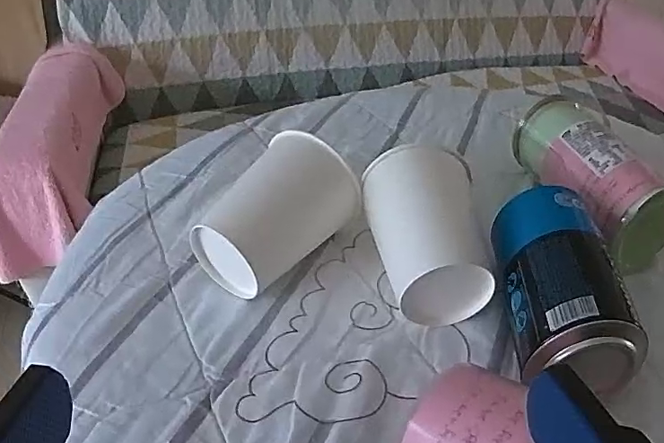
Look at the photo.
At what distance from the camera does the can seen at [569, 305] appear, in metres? In camera coordinates, the can seen at [569, 305] has a depth of 0.223 metres.
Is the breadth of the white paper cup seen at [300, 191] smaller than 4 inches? Yes.
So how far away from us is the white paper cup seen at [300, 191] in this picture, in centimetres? The white paper cup seen at [300, 191] lies at roughly 31.6 centimetres from the camera.
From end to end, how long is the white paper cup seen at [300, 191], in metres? The actual length of the white paper cup seen at [300, 191] is close to 0.104 metres.
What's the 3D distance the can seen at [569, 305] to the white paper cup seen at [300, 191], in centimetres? The 3D distance between the can seen at [569, 305] and the white paper cup seen at [300, 191] comes to 16.0 centimetres.
